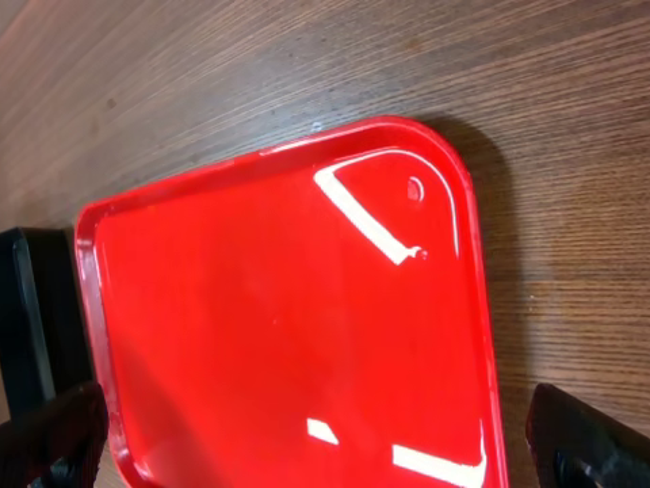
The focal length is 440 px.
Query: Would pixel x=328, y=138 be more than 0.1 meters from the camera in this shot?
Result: Yes.
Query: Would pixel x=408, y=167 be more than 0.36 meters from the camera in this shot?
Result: No.
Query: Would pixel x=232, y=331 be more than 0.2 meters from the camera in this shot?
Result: Yes.
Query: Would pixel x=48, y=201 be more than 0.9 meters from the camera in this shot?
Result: No.
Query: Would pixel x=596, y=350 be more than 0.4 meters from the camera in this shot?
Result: No.
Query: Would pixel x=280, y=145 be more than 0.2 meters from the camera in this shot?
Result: Yes.
